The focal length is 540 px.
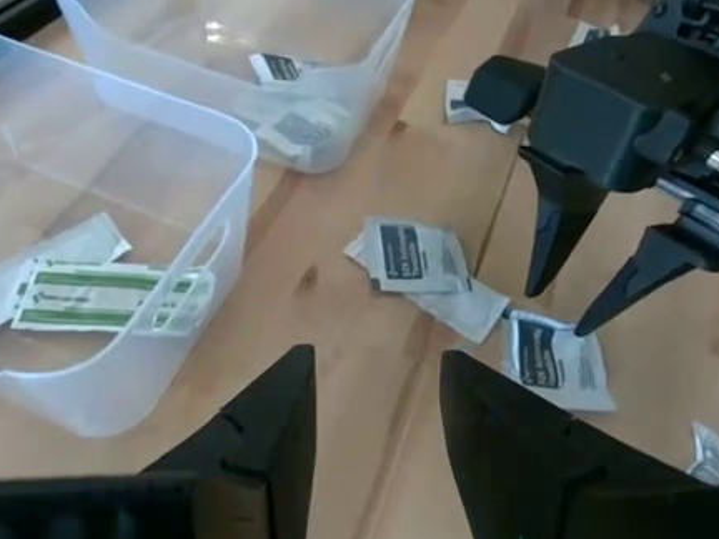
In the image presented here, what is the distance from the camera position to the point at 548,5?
0.510 meters

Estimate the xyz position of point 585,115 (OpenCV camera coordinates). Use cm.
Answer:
(7.6, -5.2, 18.5)

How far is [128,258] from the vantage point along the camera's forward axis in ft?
0.918

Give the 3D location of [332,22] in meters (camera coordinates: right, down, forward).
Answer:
(-0.023, -0.204, 0.446)

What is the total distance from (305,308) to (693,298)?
0.227 meters

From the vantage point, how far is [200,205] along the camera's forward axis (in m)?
0.312

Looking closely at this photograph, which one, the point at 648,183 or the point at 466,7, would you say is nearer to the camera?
the point at 648,183

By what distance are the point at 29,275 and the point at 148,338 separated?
0.104m

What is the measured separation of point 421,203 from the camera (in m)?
0.337

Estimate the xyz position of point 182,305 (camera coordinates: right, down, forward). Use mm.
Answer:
(-74, 15, 222)

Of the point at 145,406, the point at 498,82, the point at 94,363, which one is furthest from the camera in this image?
the point at 498,82

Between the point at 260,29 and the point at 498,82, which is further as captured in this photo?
the point at 260,29

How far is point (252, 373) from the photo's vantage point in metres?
0.255

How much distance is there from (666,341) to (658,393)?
3.5cm

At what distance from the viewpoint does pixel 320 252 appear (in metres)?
0.304

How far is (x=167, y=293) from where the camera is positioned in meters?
0.194

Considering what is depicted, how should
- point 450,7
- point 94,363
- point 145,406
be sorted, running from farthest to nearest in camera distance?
point 450,7, point 145,406, point 94,363

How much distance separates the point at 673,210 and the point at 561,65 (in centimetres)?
22.9

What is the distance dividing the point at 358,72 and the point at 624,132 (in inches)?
5.87

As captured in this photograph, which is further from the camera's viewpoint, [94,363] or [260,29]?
[260,29]

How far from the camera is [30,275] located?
0.847ft

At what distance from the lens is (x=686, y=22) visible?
0.207 m

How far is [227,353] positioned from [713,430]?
24.2 centimetres
